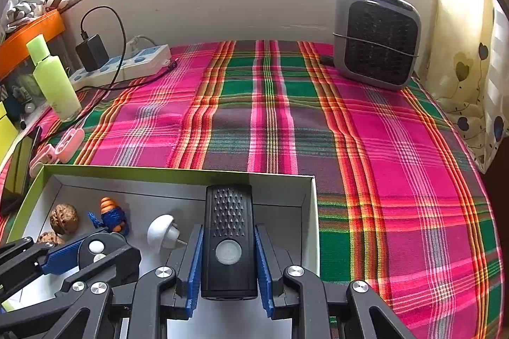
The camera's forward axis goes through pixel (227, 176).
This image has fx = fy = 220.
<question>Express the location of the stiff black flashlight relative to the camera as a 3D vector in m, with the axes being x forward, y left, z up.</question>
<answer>(0.106, -0.002, -0.032)</answer>
